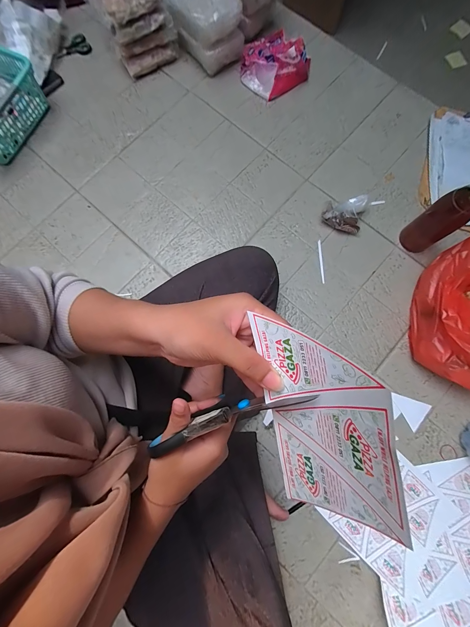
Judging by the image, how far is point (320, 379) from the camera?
0.154 m

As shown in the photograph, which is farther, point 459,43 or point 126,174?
point 459,43

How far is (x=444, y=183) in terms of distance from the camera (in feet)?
2.097

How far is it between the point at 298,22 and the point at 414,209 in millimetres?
620

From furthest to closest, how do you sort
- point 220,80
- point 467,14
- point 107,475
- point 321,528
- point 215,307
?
point 467,14 > point 220,80 > point 321,528 > point 107,475 > point 215,307

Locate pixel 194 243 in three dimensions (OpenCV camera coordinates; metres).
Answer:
(-0.097, -0.165, 0.634)

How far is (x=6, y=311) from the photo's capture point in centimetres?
21.8

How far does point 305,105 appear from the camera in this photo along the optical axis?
700 millimetres

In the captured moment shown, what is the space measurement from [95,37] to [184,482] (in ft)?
3.642

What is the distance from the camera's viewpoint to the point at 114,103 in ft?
2.325

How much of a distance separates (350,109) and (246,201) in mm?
379

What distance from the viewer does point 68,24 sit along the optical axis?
0.762 metres

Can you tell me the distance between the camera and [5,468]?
0.512 feet

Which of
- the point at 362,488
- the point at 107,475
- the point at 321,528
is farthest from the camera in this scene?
the point at 321,528

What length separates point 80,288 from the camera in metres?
0.290

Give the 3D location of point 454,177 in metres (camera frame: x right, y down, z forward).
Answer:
(0.528, -0.325, 0.643)

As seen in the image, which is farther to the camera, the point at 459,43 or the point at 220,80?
the point at 459,43

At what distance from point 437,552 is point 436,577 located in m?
0.038

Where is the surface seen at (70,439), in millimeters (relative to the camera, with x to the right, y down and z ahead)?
(-122, 94, 199)

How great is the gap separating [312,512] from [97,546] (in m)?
0.480

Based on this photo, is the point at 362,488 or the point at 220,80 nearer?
the point at 362,488

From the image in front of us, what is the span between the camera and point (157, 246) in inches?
24.90

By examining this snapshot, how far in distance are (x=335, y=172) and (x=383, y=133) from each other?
0.560ft
